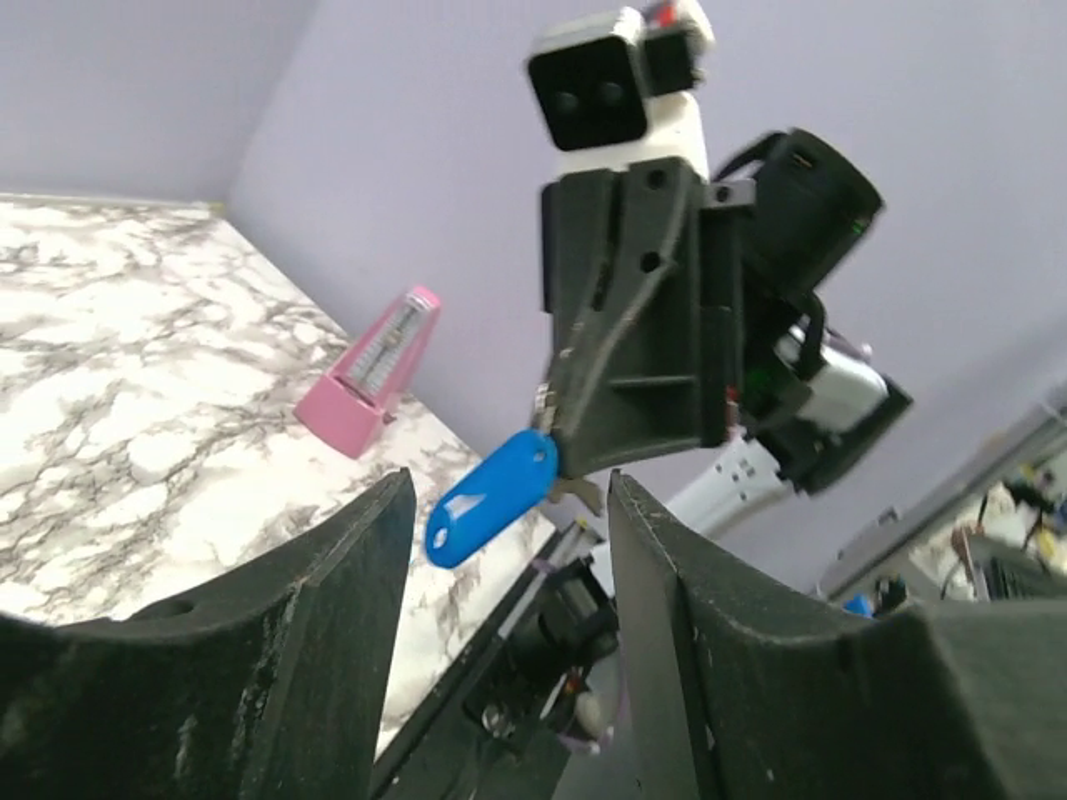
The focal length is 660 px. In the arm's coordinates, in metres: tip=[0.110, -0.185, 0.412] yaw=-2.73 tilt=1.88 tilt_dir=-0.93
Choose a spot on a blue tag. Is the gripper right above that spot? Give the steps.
Blue tag: at (512, 479)
Going straight down, the gripper lands at: (456, 554)
Offset right in the image ≈ 0.003 m
Offset up in the image ≈ 0.013 m
Image right, in the arm's axes = (cos(yaw), sin(yaw)) = (cos(-2.73), sin(-2.73)) = (-0.916, -0.400)
Image up, in the arm's axes = (-sin(yaw), cos(yaw)) = (0.400, -0.916)
Move = offset right × image right + offset up × image up = 0.003 × (-0.916, -0.400) + 0.013 × (0.400, -0.916) = (0.002, -0.013) m
Target = tip + move = (0.110, -0.185) + (0.002, -0.013) = (0.112, -0.198) m
Length of the move = √(0.002² + (-0.013)²) = 0.013 m
Lined up (within 0.02 m)? 0.013 < 0.02, so yes
